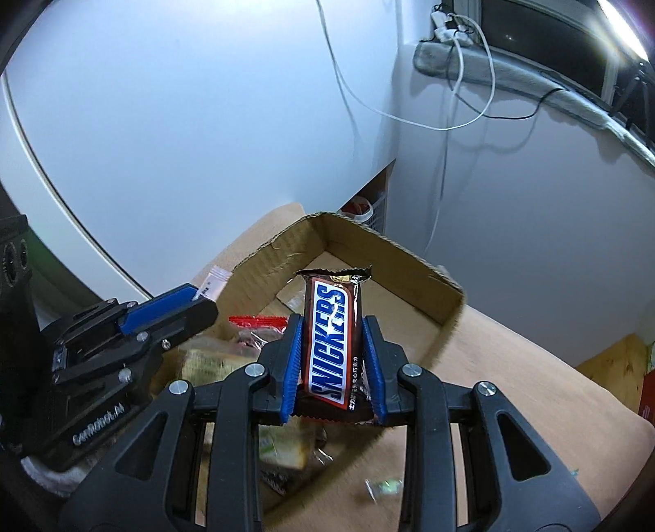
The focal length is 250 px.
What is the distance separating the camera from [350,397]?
0.302 ft

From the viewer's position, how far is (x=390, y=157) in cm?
59.4

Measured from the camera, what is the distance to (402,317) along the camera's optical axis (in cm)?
22.6

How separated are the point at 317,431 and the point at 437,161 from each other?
1.972ft

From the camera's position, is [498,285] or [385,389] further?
[498,285]

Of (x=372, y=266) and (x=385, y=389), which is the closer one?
(x=385, y=389)

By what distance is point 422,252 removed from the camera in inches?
31.25

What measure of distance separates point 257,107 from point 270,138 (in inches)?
1.99

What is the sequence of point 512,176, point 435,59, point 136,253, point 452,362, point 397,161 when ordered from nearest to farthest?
point 452,362
point 136,253
point 435,59
point 512,176
point 397,161

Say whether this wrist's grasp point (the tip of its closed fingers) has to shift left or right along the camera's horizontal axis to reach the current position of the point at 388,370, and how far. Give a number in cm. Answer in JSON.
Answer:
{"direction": "right", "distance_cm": 1.9}

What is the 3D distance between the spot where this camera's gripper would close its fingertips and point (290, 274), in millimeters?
140

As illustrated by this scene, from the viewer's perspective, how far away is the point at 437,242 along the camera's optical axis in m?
0.722

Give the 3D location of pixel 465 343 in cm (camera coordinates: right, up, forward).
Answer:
(12.9, -8.0, 20.5)

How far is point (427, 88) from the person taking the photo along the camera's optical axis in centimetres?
42.6

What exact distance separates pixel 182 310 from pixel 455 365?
0.220 m

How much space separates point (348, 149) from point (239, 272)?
0.340m

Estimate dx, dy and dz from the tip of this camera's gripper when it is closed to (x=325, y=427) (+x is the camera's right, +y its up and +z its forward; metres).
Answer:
(-0.004, -0.101, 0.042)

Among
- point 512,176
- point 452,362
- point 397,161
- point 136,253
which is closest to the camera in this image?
point 452,362

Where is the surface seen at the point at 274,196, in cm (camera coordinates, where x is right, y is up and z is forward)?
(-8.1, 9.3, 35.9)

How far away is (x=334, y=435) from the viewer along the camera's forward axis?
168 millimetres

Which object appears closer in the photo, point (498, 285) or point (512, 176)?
point (512, 176)

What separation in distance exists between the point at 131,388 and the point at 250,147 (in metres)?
0.288

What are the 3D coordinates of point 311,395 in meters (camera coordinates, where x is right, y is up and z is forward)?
(-0.007, -0.055, 0.092)

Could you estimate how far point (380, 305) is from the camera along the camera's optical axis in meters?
0.237

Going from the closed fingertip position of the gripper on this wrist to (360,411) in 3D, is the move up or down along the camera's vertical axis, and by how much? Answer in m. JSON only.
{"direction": "down", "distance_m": 0.027}

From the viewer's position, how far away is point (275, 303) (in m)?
0.253

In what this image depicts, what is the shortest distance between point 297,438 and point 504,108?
592 mm
